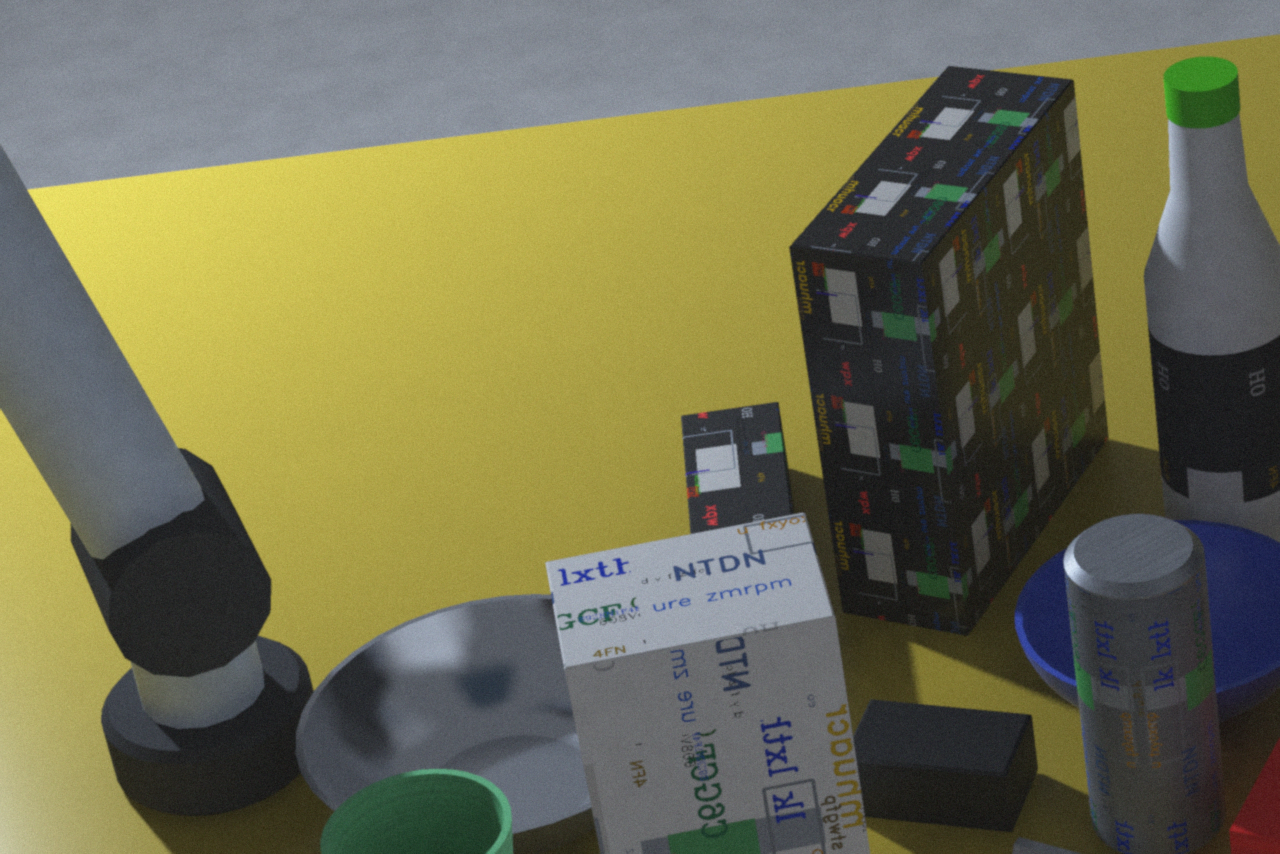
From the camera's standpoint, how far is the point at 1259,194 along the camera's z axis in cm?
190.2

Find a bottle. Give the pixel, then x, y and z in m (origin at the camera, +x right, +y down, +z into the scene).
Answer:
[1214, 314], at (0.237, -0.046, 1.559)

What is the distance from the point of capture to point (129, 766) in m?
1.594

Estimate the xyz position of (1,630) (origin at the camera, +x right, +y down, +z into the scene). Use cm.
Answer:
(-29.4, 9.4, 173.9)

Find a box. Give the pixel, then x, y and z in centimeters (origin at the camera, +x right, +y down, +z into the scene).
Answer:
(952, 346), at (12.9, -3.3, 156.4)

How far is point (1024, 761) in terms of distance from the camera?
4.981 ft

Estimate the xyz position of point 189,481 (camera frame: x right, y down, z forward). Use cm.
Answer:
(-18.5, 2.2, 155.1)

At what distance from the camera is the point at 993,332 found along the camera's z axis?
62.98 inches

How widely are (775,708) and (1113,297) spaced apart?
519 millimetres

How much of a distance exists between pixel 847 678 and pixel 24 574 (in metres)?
0.413

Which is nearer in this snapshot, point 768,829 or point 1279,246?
point 768,829

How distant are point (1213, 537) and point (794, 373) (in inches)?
11.42

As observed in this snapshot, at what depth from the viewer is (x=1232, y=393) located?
62.16 inches

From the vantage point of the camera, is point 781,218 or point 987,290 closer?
point 987,290

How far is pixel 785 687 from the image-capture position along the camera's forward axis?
4.522 ft

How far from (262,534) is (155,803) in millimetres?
210

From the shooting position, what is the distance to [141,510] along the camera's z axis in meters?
1.532

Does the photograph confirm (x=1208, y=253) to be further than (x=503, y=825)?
Yes

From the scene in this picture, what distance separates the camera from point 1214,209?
154.7 centimetres
